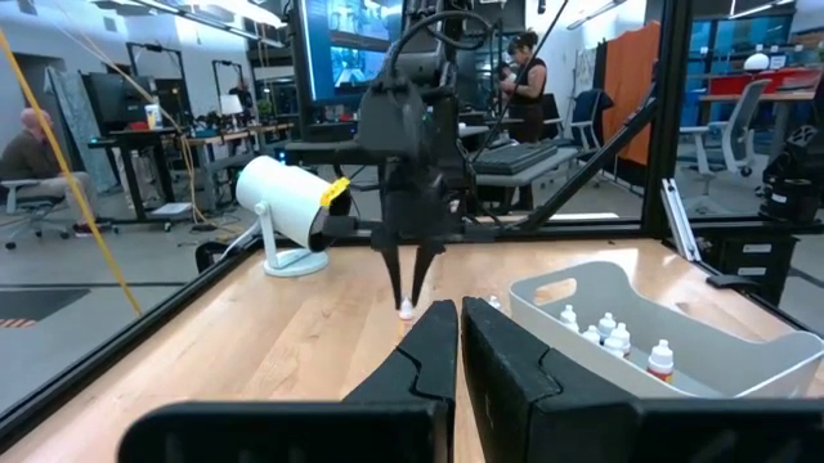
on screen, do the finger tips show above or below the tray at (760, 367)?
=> above
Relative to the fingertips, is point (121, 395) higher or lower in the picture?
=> lower
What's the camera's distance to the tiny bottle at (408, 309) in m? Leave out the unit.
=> 0.488
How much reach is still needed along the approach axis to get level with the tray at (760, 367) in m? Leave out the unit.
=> 0.156
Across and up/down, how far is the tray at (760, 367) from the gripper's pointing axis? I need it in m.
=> right by 0.242, down by 0.139
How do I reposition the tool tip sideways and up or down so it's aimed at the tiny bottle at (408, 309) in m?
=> left by 0.019, down by 0.192
